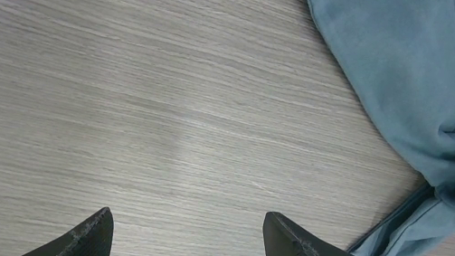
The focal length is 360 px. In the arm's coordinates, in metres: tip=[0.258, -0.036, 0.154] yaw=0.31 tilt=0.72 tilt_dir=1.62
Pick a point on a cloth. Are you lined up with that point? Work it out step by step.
Cloth: pixel (403, 33)
Going straight down, the gripper lands at: (153, 163)
Offset right in the picture ≈ 0.190 m
Offset up in the picture ≈ 0.103 m
Picture right, in the arm's axes = (cos(yaw), sin(yaw)) = (cos(0.31), sin(0.31)) = (0.952, 0.305)
Picture up, in the arm's axes = (-sin(yaw), cos(yaw)) = (-0.305, 0.952)
Move = offset right · picture right + offset up · picture up = 0.190 · (0.952, 0.305) + 0.103 · (-0.305, 0.952) = (0.149, 0.156) m
Goal = tip + move = (0.258, -0.036) + (0.149, 0.156) = (0.407, 0.120) m
Length of the move = √(0.149² + 0.156²) = 0.216 m
Lined up (within 0.02 m)? 0.216 ≥ 0.02, so no
